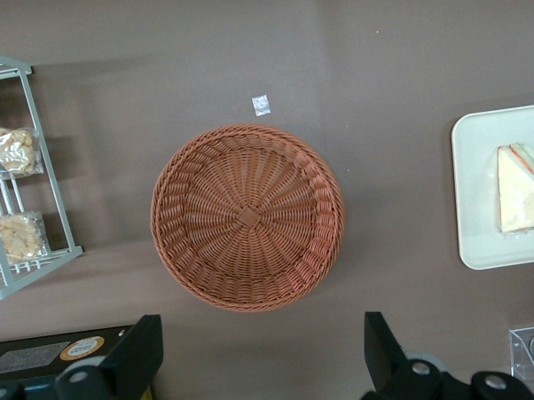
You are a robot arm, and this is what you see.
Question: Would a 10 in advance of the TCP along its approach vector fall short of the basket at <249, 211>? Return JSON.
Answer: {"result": true}

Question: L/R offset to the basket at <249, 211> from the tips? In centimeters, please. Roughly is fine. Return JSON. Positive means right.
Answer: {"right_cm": -5}

